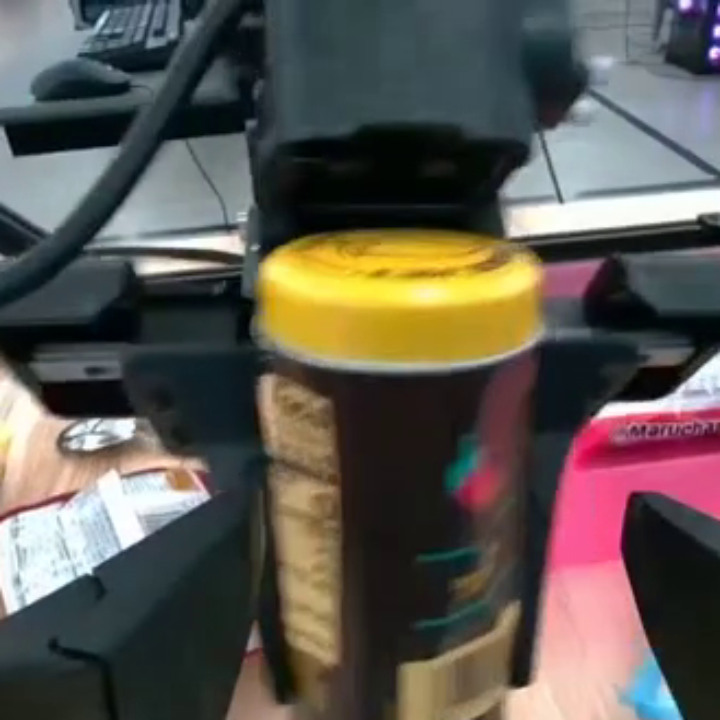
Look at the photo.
**How much lateral travel brings the tool tip in line with the yellow lid at (x=401, y=303)?**
Left: 0.8 centimetres

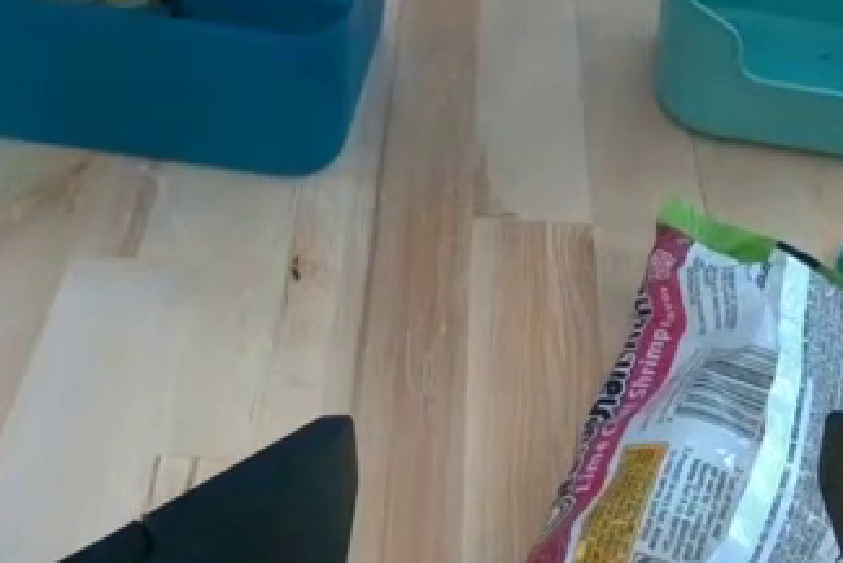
**How much lateral travel brings the tool tip in line with the green ramen packet at (x=769, y=483)?**
Right: 4.8 centimetres

